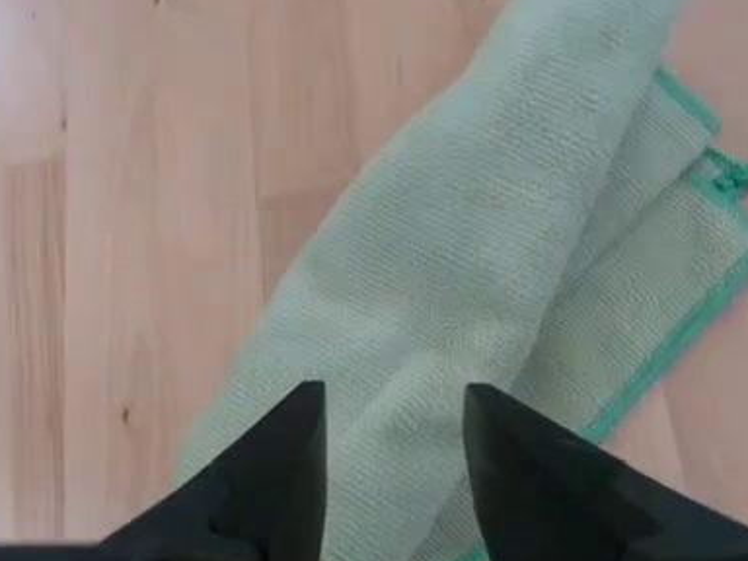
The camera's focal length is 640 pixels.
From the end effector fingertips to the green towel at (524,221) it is 10.1cm.
